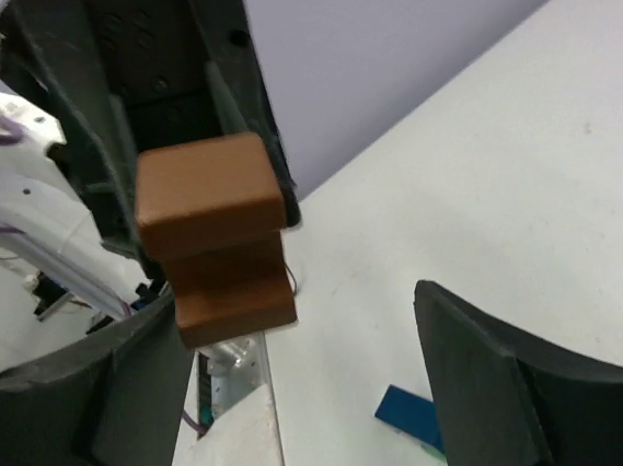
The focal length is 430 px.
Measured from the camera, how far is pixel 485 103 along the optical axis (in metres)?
0.611

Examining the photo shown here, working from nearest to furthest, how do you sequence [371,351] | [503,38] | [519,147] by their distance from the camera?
[371,351] < [519,147] < [503,38]

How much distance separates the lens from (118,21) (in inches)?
6.25

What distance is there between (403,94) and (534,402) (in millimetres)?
770

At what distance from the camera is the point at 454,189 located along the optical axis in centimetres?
52.8

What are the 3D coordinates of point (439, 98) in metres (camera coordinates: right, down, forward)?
(0.210, -0.220, 0.701)

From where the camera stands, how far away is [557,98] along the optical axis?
20.44 inches

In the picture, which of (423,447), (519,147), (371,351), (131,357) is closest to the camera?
(131,357)

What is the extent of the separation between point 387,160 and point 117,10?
1.808 feet

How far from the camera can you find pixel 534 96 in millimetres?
549

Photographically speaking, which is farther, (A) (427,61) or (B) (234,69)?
(A) (427,61)

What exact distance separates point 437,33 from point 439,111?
0.519 feet

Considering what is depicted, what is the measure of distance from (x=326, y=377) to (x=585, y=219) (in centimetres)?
29.5

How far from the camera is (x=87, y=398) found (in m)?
0.073

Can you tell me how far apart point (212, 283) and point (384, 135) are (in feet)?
2.200

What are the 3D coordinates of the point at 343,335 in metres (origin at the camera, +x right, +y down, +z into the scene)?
(0.036, 0.115, 0.483)

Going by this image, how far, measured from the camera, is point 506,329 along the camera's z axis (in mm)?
96

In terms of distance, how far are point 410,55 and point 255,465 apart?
664 millimetres

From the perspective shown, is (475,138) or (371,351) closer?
(371,351)

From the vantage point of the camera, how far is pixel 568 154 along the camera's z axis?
0.448m

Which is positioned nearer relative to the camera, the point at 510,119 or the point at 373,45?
the point at 510,119

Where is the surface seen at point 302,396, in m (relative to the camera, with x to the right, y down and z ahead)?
(-0.009, 0.174, 0.459)

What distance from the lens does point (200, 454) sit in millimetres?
485
